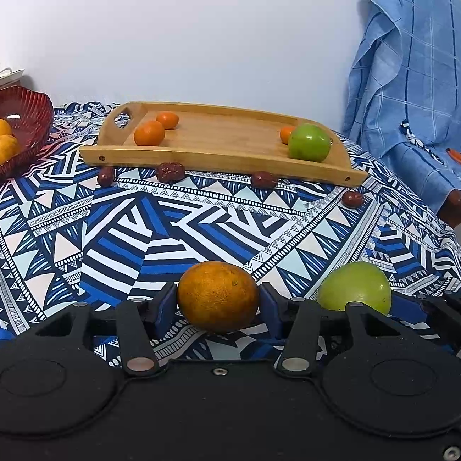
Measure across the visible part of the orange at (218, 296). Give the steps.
Real size ≈ 4.0 cm
Endpoints: (218, 261), (218, 333)
Size in pixels = 333 - 261 = 72 px
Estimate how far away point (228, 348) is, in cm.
14.9
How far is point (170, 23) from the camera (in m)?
0.507
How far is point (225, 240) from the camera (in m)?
0.232
